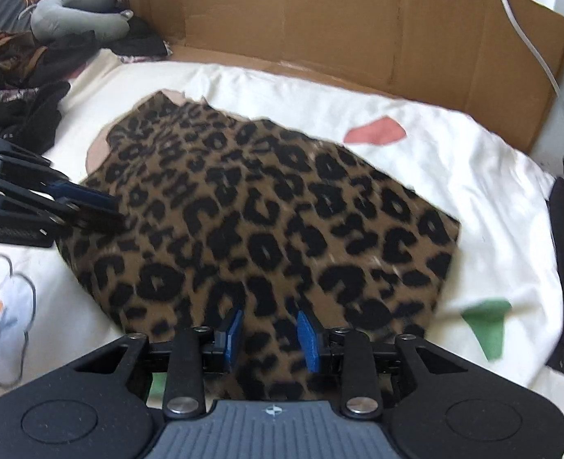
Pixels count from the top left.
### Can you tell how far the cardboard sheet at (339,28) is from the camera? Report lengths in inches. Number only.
15.4

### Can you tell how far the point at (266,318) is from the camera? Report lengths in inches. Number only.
6.4

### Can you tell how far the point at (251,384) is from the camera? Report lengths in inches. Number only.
5.7

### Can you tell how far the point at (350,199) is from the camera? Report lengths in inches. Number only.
8.0

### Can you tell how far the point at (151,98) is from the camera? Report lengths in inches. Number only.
13.0

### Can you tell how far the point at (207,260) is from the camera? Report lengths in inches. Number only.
7.1

